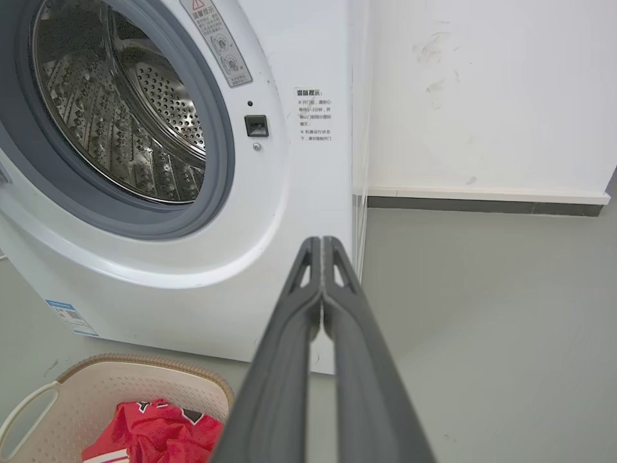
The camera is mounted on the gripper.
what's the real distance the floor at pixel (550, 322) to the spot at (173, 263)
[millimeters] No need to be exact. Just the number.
746
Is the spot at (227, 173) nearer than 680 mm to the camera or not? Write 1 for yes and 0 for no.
1
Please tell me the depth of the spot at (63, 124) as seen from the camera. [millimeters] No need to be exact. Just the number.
493
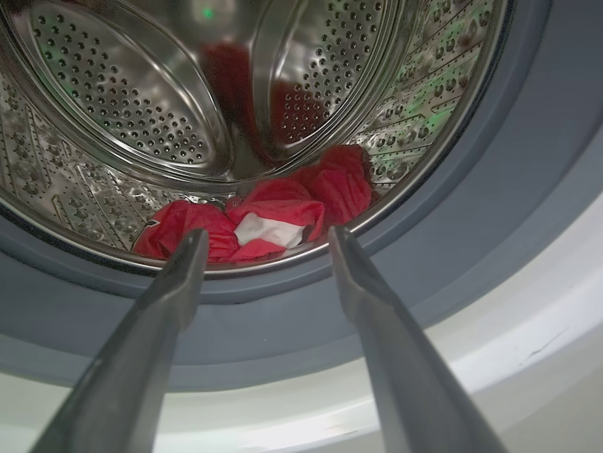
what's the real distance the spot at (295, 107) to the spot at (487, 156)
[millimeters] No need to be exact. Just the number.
363
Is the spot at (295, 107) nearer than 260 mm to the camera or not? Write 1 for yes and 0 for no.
0
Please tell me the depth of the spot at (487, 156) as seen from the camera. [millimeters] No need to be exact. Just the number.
181
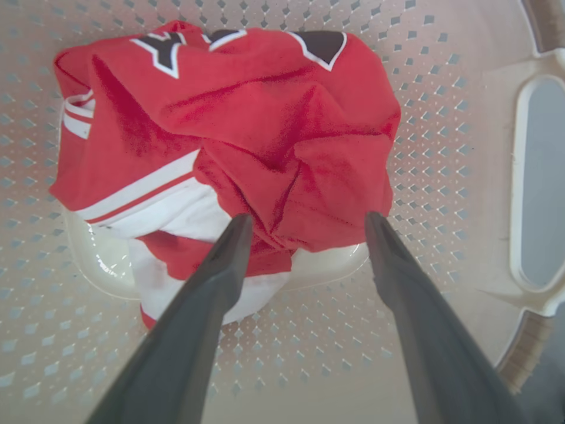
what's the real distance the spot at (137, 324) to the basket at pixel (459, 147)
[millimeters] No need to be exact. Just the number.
254
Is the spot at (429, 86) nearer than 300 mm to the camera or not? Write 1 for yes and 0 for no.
1
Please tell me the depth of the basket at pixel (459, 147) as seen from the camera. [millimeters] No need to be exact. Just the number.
175
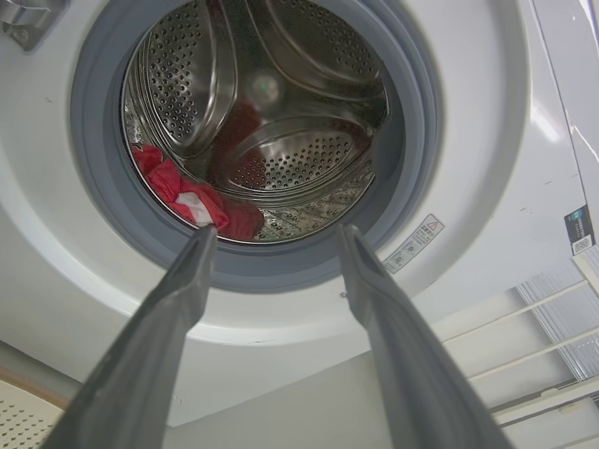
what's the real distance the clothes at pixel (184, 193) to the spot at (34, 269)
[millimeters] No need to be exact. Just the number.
212
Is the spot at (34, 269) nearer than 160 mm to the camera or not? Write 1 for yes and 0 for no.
0
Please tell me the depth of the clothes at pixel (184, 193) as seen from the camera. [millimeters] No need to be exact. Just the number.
467
